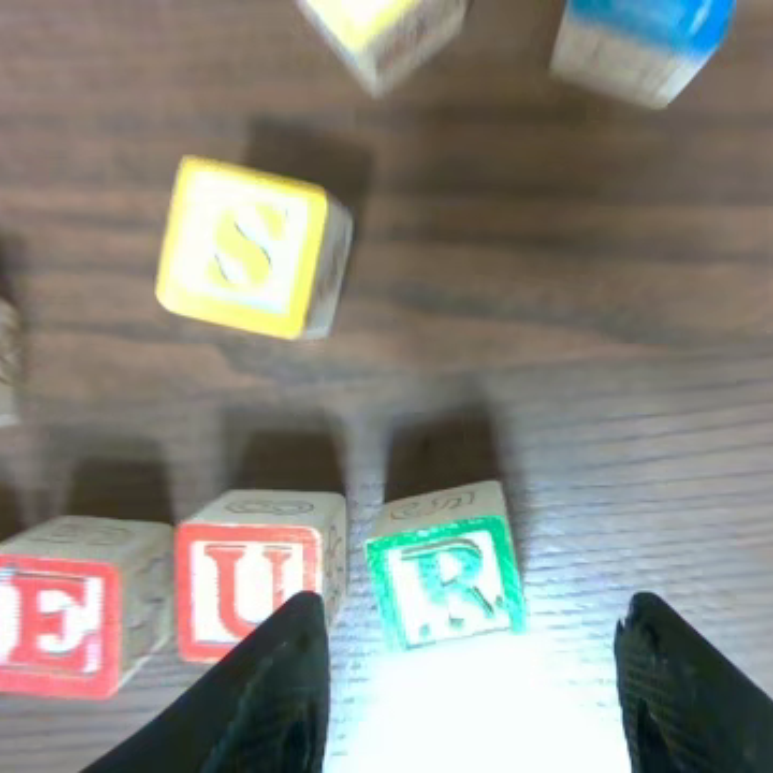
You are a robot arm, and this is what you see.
**Question:** To drag the yellow cube at x=258, y=228 toward the middle of the image, which side of it do you hold, left or right?
A. right B. left
**Answer:** A

**Question:** In the camera image, which one lacks the other on its right side: the yellow cube at x=258, y=228 or the green cube at x=441, y=546?
A. the yellow cube B. the green cube
**Answer:** B

